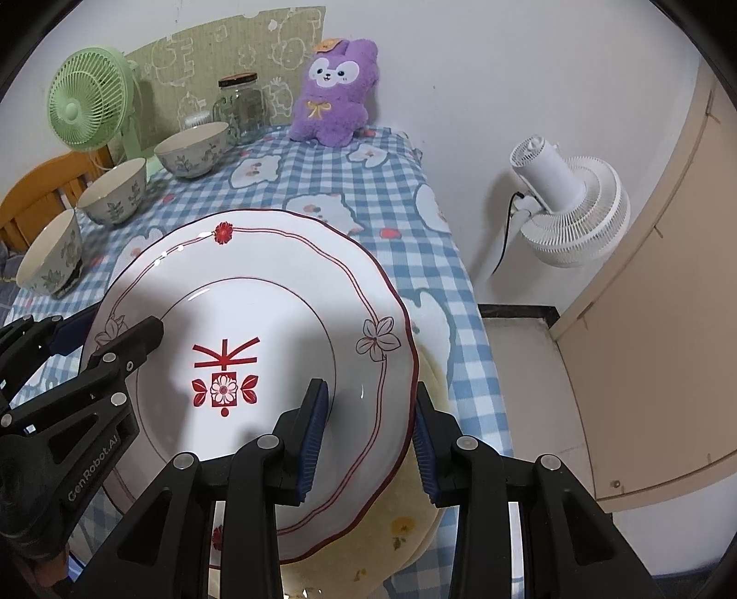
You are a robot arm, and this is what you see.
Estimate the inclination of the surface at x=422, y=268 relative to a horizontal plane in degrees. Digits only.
0
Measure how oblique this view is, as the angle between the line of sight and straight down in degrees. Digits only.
38
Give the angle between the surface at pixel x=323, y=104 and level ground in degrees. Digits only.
74
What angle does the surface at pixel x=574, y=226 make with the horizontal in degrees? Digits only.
62
